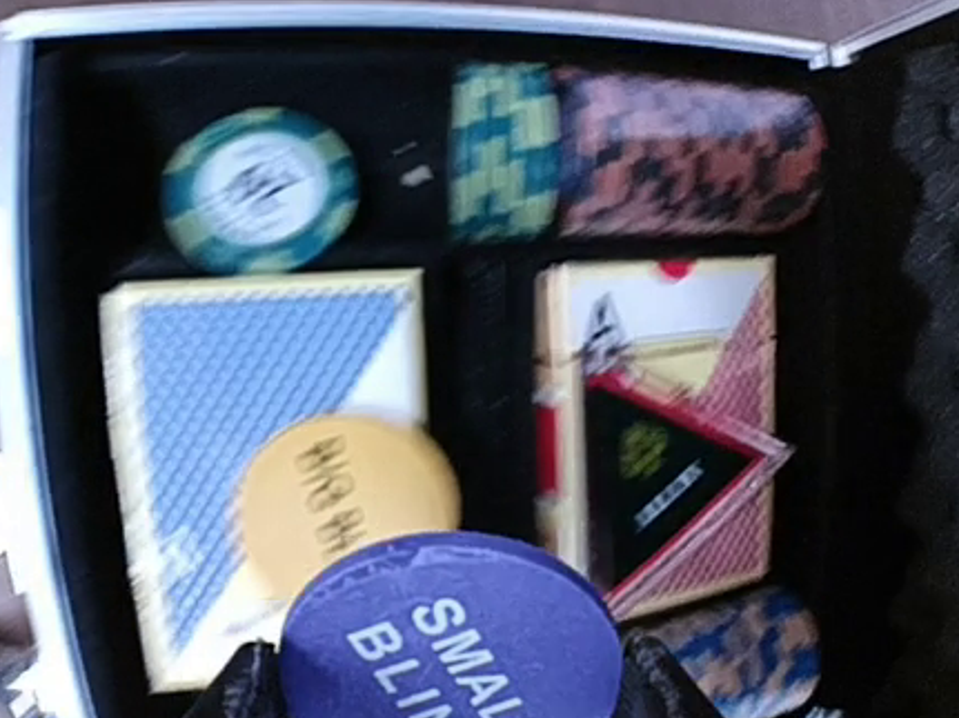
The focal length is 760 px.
What width must the gripper clear to close on the chip at (x=259, y=190)? Tell me briefly.
My estimate is 42 mm.
Which lies at a shorter distance from the camera: the chip at (x=259, y=190) or the blue disc at (x=452, y=659)? Tell me briefly.
The blue disc, by the look of it.
